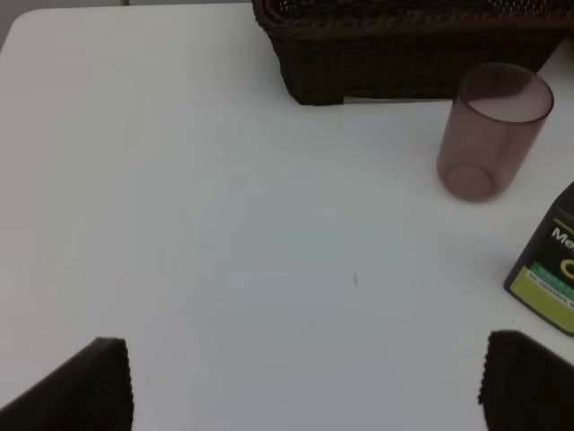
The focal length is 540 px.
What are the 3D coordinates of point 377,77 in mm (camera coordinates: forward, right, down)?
(532, 88, -129)

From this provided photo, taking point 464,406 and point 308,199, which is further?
point 308,199

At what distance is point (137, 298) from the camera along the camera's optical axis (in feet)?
1.373

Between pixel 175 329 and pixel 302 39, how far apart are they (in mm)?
270

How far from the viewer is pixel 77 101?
57.2 cm

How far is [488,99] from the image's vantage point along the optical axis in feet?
1.442

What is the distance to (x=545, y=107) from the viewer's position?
1.347 feet

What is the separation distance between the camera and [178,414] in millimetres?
361

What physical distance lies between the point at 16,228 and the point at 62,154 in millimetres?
90

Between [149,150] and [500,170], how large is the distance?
316 millimetres

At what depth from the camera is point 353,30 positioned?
1.531 ft

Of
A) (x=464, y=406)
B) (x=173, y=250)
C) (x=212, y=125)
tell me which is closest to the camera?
(x=464, y=406)

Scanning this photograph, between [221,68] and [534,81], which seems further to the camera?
[221,68]

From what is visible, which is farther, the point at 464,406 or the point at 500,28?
the point at 500,28

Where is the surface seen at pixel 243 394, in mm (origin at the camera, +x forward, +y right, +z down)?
(369, -29, 124)

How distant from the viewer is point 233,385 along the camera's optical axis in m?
0.373

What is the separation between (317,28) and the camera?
47.5 centimetres

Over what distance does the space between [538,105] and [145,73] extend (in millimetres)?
399

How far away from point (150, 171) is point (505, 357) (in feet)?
1.440

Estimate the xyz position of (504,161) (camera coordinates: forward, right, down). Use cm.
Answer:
(43.4, 17.2, -3.9)

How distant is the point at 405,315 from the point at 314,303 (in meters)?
0.068

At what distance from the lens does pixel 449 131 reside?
451 millimetres

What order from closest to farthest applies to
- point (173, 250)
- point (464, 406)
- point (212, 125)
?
point (464, 406) < point (173, 250) < point (212, 125)
